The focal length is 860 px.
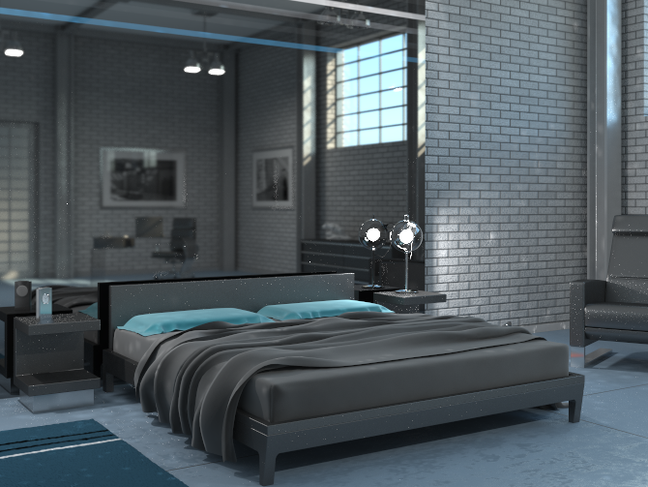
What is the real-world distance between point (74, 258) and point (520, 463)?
3.09 meters

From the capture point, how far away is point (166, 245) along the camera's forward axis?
5.84 m

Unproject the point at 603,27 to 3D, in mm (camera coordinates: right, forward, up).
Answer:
(2645, 7893, 2037)

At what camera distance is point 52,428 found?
460cm

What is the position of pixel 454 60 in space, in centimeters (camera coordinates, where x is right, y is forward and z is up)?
(112, 724, 157)

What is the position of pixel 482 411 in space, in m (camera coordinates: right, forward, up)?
(0.78, 4.23, -0.83)

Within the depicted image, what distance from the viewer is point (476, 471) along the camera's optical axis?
3796 millimetres

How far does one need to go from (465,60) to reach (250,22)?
2138mm

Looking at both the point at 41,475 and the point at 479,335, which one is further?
the point at 479,335

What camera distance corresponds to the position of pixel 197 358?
13.8 ft

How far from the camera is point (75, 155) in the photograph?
18.1 feet

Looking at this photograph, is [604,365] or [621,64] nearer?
[604,365]

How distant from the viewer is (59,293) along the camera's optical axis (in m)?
5.49

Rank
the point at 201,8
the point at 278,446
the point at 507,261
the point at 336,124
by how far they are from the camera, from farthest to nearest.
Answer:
the point at 507,261, the point at 336,124, the point at 201,8, the point at 278,446

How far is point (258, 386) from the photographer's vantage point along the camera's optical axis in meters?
3.77

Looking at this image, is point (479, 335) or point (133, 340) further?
point (133, 340)

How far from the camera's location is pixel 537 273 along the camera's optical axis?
7.84 m

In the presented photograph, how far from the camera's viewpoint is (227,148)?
604 cm

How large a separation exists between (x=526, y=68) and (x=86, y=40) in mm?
4015

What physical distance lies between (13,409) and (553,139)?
5.19 metres

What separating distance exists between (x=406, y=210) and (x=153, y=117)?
2.19 metres

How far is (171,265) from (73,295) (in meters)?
0.67

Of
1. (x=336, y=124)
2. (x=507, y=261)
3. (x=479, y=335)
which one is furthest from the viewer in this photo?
(x=507, y=261)
